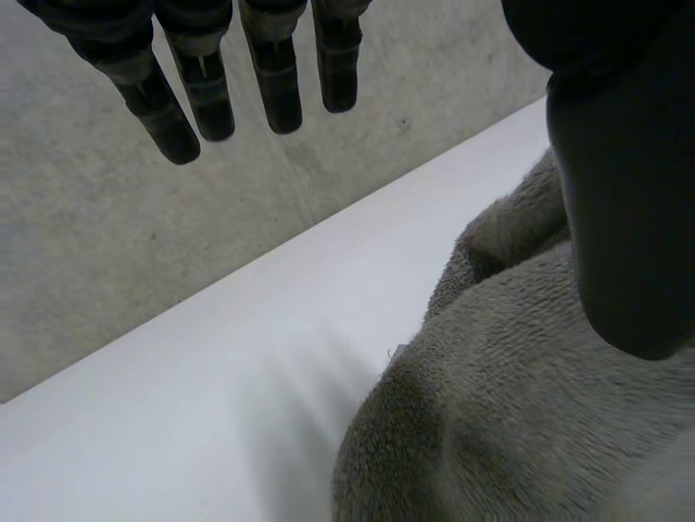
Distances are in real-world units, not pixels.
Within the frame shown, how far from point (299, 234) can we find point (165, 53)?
0.976 ft

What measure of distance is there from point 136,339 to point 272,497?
378 millimetres

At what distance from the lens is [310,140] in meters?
0.636

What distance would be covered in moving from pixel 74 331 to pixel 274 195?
1.075 feet

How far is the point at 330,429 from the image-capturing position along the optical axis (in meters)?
0.295

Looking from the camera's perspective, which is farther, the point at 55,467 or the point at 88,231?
the point at 88,231

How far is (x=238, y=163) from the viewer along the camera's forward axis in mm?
601

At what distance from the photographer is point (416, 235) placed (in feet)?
1.615

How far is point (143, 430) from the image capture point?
0.383 meters

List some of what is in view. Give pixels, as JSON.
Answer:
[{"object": "cloth", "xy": [510, 393]}]

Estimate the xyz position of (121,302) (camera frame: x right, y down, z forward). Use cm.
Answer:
(-31.2, 5.3, 58.2)

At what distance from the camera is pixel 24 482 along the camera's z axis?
387 millimetres

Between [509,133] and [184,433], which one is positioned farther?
[509,133]

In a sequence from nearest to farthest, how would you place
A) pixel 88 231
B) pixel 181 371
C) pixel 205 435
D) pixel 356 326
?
1. pixel 205 435
2. pixel 356 326
3. pixel 181 371
4. pixel 88 231

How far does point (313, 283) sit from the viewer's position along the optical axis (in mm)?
495

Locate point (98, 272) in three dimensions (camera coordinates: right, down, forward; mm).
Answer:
(-332, 10, 561)

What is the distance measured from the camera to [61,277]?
0.545 m

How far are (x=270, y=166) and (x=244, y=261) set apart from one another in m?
0.145
